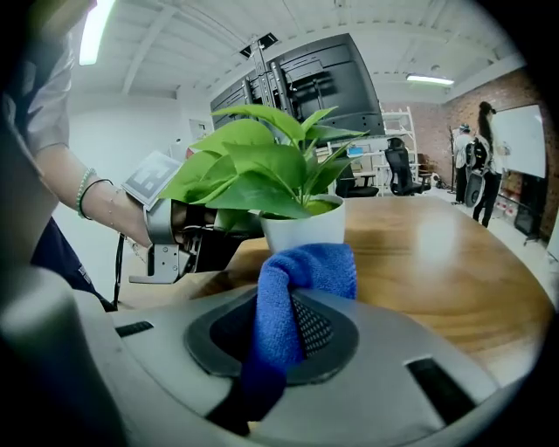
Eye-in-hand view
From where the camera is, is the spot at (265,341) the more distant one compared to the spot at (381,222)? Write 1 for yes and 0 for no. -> 0
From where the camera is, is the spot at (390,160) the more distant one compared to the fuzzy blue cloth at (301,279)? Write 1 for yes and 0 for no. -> 1
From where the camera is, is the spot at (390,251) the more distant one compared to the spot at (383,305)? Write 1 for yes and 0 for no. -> 1
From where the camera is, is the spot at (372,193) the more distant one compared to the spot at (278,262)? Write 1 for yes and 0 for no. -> 1
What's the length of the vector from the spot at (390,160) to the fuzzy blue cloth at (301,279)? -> I'd say 2355 millimetres.
